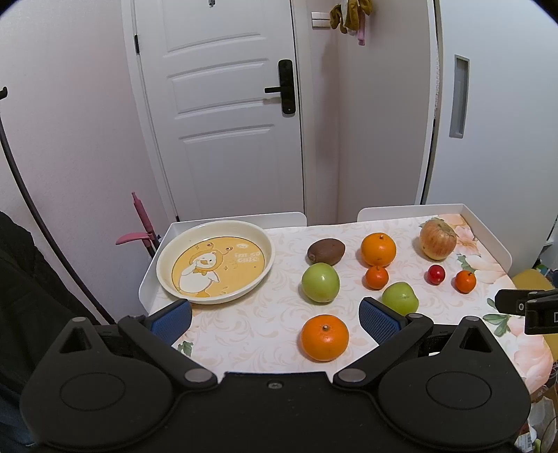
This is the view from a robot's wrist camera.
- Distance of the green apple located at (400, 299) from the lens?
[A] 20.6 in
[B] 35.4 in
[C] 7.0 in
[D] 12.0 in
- [D] 12.0 in
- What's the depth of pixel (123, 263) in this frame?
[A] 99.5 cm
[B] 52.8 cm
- [A] 99.5 cm
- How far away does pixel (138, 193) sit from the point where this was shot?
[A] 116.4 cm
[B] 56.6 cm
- [A] 116.4 cm
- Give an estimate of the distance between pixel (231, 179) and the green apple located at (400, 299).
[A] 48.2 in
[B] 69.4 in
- [A] 48.2 in
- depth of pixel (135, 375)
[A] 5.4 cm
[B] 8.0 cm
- [A] 5.4 cm
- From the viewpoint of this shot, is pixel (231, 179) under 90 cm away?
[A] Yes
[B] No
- [B] No
